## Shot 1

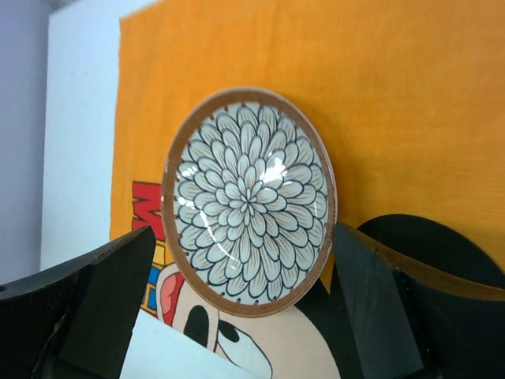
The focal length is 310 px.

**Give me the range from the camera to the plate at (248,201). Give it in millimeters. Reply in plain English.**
Close to 307 mm.

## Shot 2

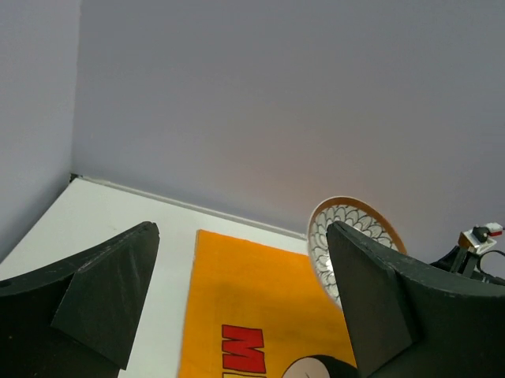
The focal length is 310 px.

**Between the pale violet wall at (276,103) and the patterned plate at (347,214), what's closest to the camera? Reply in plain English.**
That would be the patterned plate.

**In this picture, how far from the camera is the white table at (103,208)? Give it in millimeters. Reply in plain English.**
Around 657 mm.

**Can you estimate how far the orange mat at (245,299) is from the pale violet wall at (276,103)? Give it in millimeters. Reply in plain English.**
Just about 413 mm.

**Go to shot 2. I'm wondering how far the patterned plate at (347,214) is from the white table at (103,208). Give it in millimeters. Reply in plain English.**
roughly 498 mm

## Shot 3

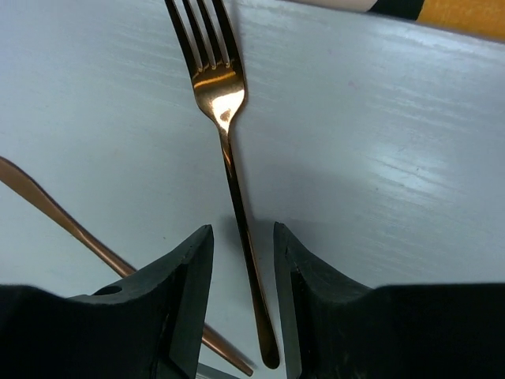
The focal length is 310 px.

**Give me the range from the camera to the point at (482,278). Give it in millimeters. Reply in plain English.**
That's 140 mm.

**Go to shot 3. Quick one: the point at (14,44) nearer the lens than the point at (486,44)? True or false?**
False

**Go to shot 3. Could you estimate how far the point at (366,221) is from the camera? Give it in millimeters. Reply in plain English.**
Maybe 141 mm.

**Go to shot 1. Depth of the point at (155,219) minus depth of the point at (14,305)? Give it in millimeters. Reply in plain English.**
About 347 mm.

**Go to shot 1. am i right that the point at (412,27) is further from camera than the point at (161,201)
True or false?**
False

